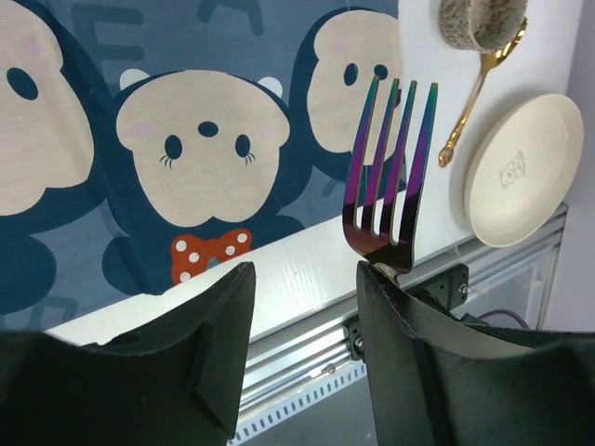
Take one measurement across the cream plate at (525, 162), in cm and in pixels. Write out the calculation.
Physical size ≈ 19.9 cm
Opposite edges: (478, 237), (570, 100)
Apparent size = sqrt((570 - 478)^2 + (237 - 100)^2) = 165 px
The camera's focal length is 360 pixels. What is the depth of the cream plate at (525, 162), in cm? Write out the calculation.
Distance from the camera = focal length * physical size / apparent size = 360 * 19.9 / 165 = 43.4 cm
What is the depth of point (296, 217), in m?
0.36
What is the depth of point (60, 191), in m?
0.27
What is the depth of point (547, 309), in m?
0.68
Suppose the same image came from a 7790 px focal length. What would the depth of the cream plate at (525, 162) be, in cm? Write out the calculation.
Distance from the camera = focal length * physical size / apparent size = 7790 * 19.9 / 165 = 939.5 cm
